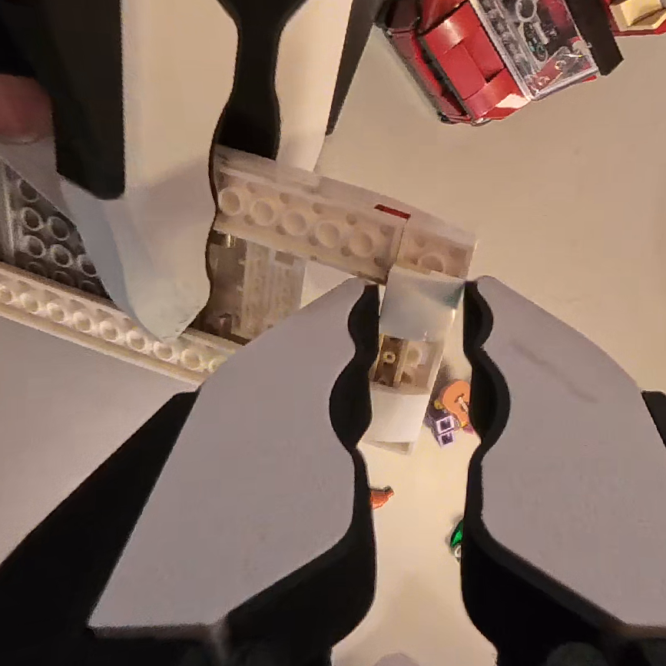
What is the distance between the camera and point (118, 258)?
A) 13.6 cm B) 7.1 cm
A
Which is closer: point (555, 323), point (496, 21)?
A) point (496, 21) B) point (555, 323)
B
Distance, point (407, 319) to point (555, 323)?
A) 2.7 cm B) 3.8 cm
B
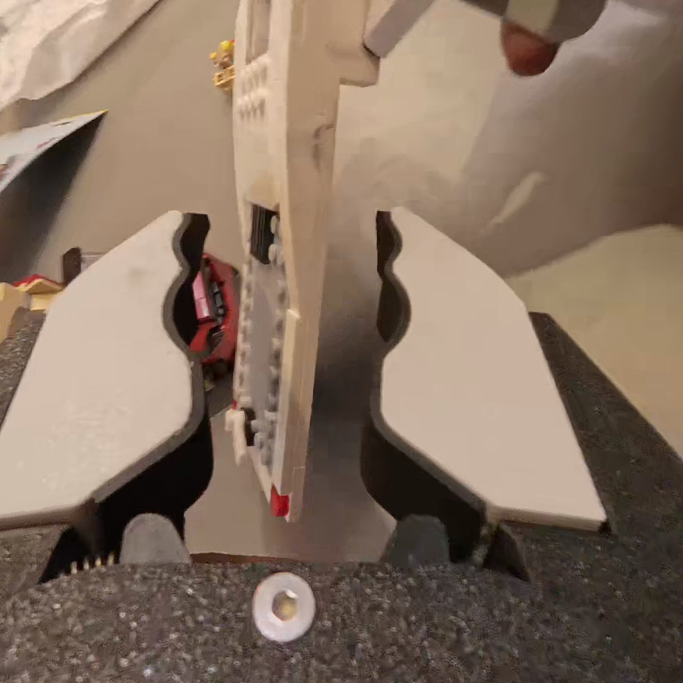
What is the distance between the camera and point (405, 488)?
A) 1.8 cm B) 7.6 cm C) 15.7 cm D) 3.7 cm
B
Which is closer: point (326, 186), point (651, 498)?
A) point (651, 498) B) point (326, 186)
A
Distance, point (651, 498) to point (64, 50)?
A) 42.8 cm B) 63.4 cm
A
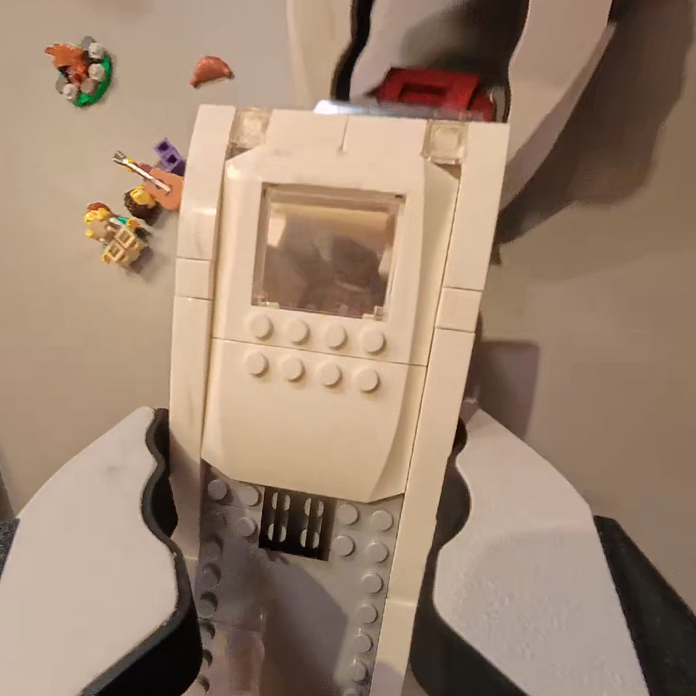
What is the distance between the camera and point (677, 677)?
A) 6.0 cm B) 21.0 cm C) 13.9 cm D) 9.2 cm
A
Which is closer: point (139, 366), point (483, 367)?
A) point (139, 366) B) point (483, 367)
B
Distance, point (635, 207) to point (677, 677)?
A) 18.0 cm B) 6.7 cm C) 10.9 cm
A
